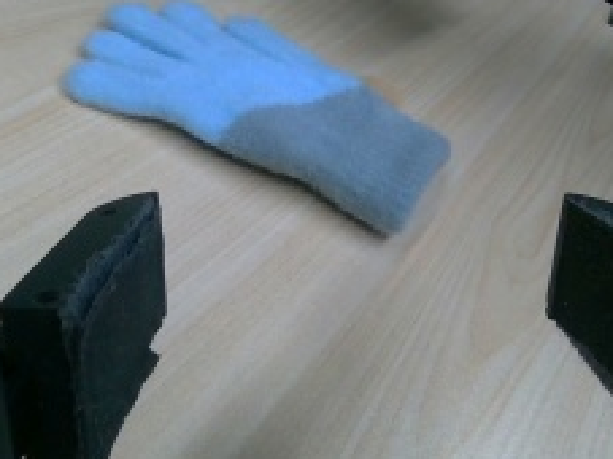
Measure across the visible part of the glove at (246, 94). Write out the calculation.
Real span ≈ 13.1 cm
Opposite edges: (98, 31), (433, 175)
Apparent span = √((433 − 98)² + (175 − 31)²) = 365 px
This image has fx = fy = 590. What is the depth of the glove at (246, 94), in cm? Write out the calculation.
Depth = focal length × real span / apparent span = 590 × 13.1 / 365 = 21.2 cm
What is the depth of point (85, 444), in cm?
7.1
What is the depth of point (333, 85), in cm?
22.5
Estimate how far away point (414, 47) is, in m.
0.289
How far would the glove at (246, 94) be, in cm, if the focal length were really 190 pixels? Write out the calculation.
Depth = focal length × real span / apparent span = 190 × 13.1 / 365 = 6.8 cm
